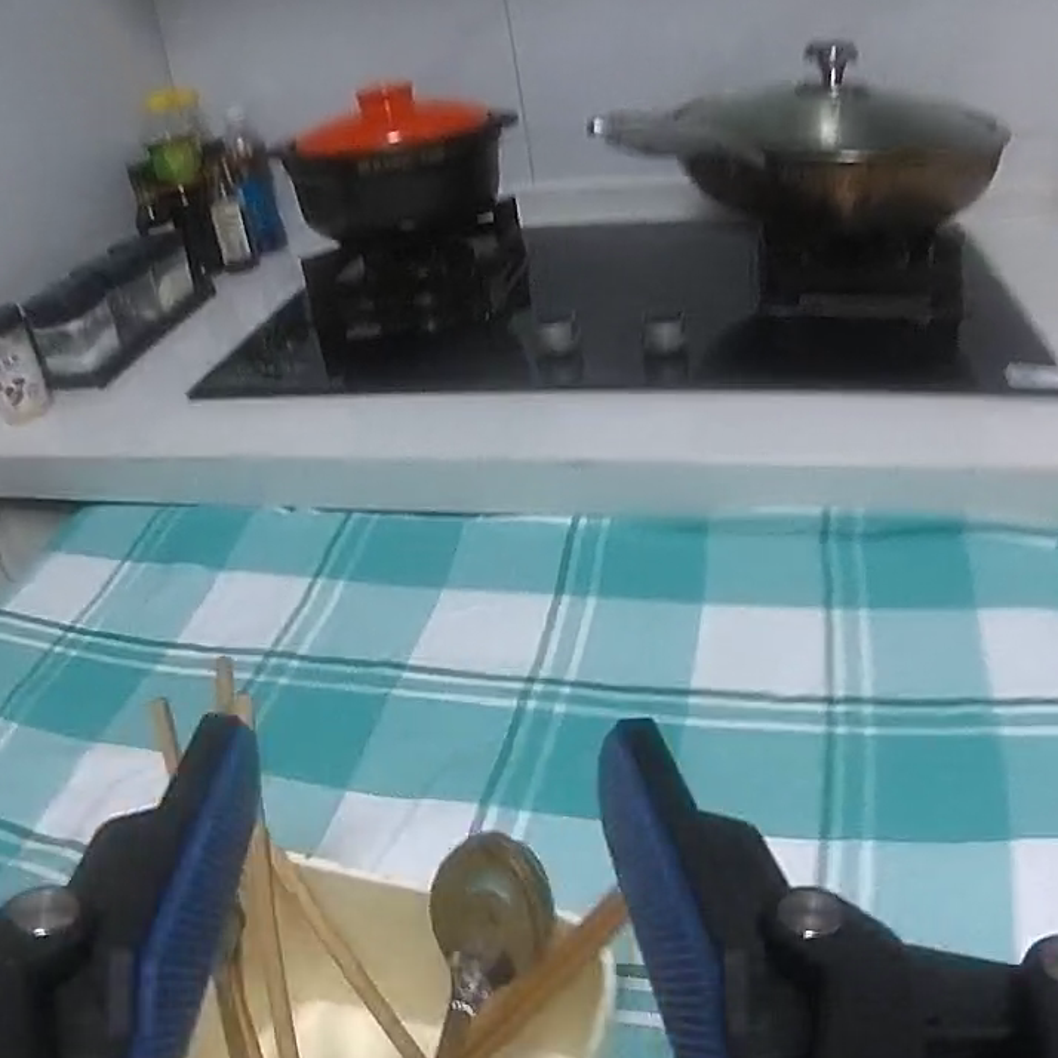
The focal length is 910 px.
Tell me the distance from the camera to the wok at <829, 154>.
Answer:
60.2 centimetres
width of the red-lidded pot?
Answer:
20.2 centimetres
For the log: distance between the checked cloth at <944, 716> and the wok at <829, 154>?
Answer:
41.6 centimetres
